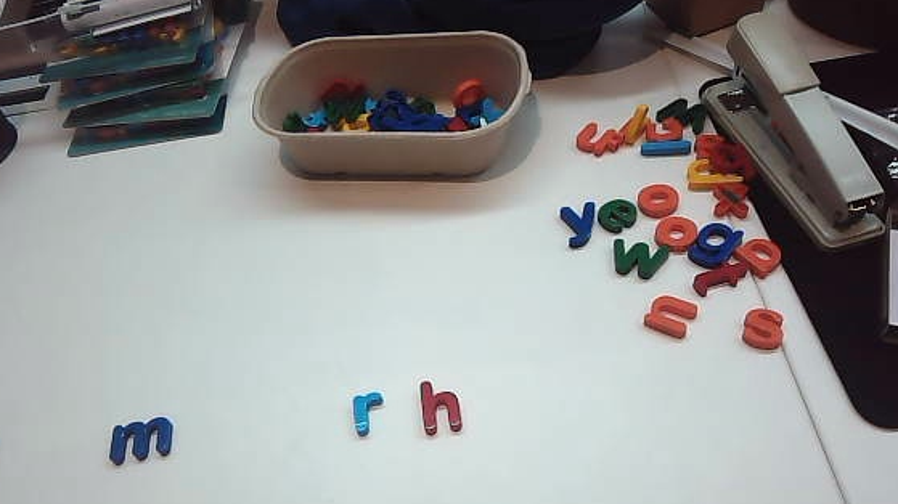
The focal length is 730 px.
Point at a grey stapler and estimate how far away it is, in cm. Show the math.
Position in the image: (773, 108)
Edges: (728, 41), (857, 243)
Apparent span = √((857 − 728)² + (243 − 41)²) = 240 px
Actual span ≈ 15.3 cm
Distance from the camera = focal length × actual span / apparent span = 730 × 15.3 / 240 = 46.5 cm
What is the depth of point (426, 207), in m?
0.496
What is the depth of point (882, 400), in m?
0.361
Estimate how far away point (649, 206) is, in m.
0.459
